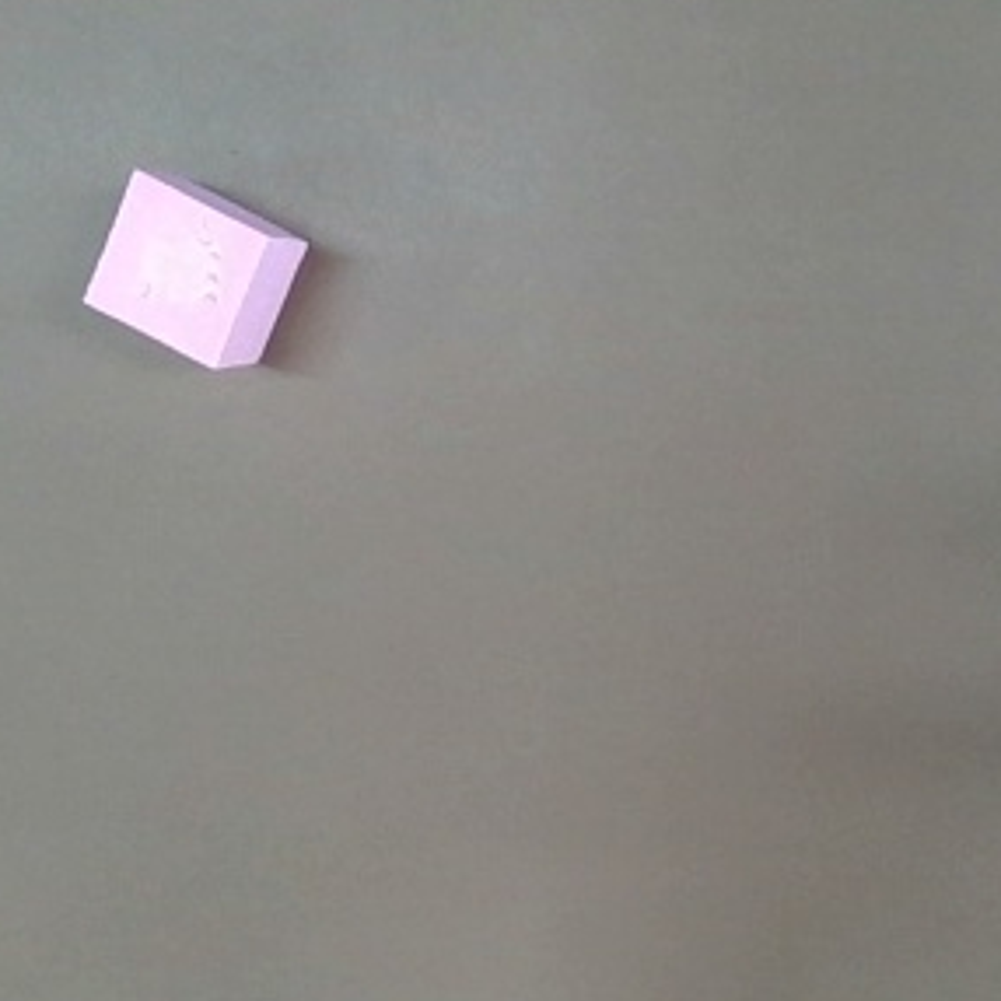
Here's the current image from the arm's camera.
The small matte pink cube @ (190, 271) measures 7 cm across.
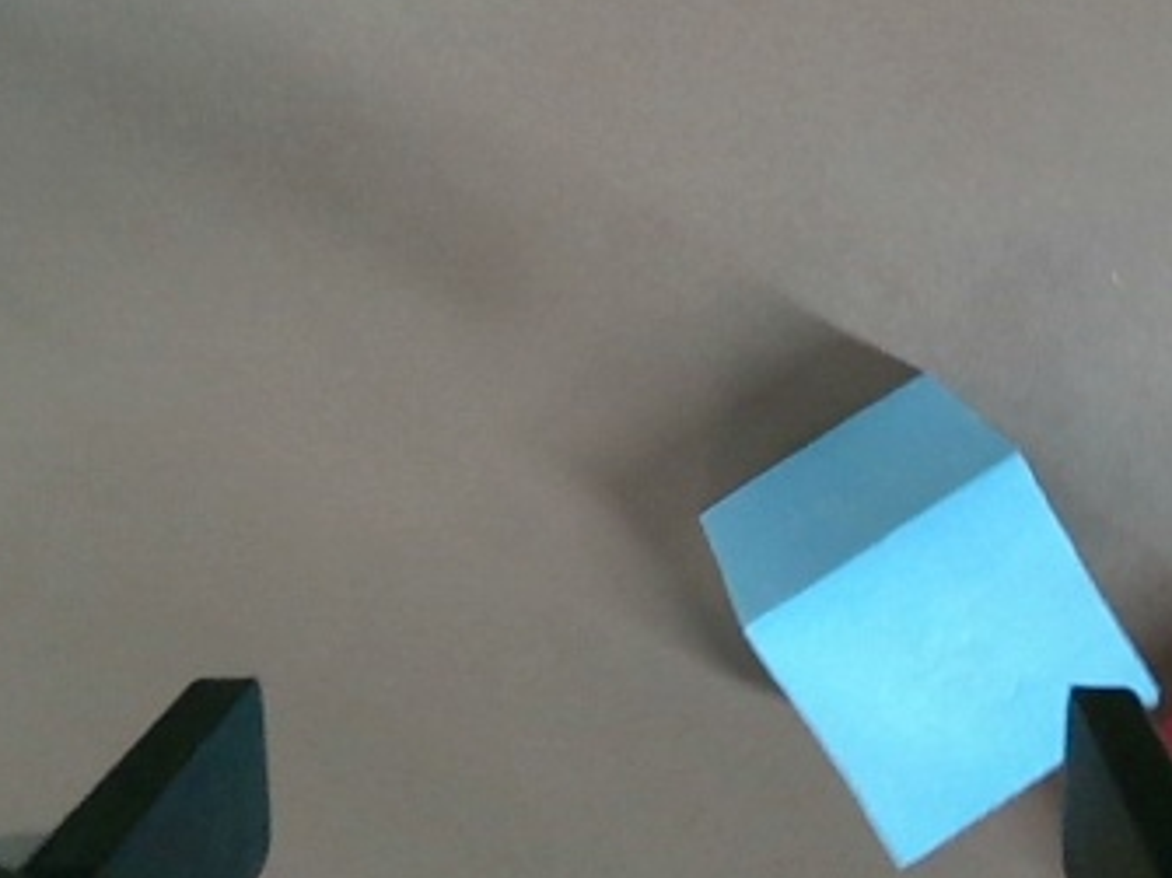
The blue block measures 6 cm across.
